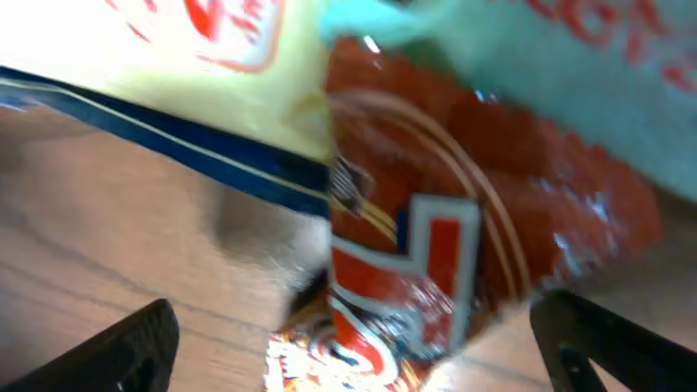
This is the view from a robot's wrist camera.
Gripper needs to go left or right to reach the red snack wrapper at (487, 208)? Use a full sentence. To line up with the red snack wrapper at (487, 208), the gripper must shift right.
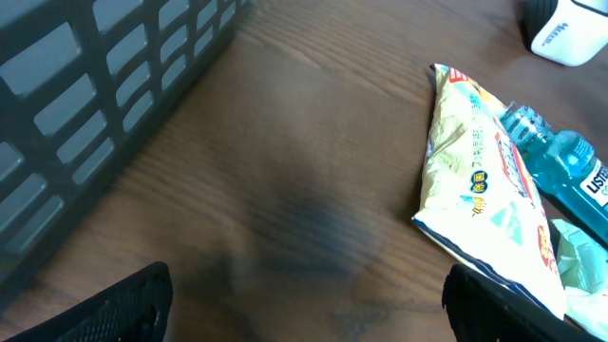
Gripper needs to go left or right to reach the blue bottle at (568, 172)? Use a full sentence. To line up with the blue bottle at (568, 172), the gripper must shift right.
